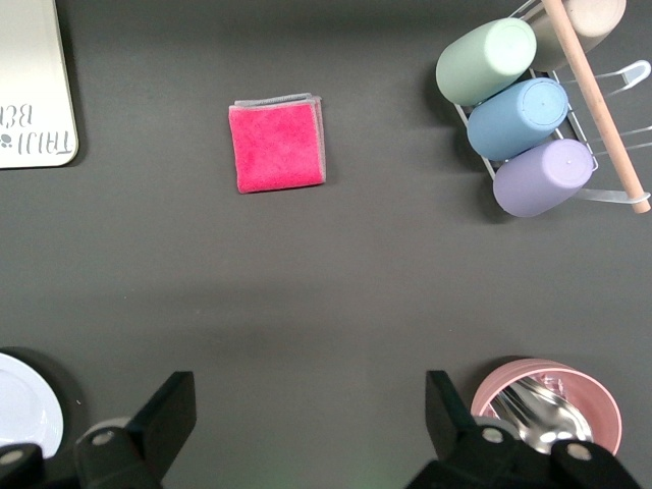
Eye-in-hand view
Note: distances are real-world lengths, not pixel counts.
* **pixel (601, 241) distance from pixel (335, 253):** 38.4 cm.
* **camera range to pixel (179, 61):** 53.2 cm.
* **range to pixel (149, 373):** 61.8 cm.
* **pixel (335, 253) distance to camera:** 57.5 cm.
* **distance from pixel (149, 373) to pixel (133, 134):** 36.4 cm.
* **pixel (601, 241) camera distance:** 56.3 cm.
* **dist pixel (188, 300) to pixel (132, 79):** 32.1 cm.
